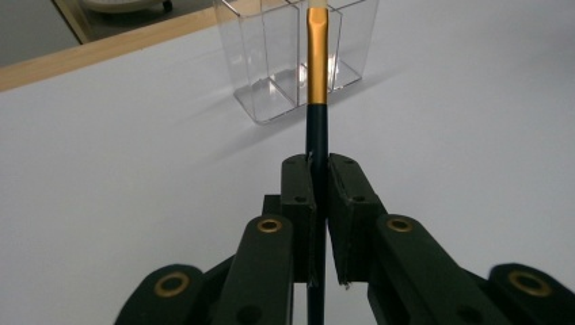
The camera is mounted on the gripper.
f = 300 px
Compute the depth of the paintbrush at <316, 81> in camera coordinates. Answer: About 90 mm from the camera.
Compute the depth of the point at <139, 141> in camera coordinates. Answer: About 263 mm from the camera.
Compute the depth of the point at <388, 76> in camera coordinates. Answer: About 311 mm from the camera.
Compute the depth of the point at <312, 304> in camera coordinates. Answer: About 94 mm from the camera.
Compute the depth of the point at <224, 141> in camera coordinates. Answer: About 260 mm from the camera.
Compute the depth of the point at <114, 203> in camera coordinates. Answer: About 224 mm from the camera.
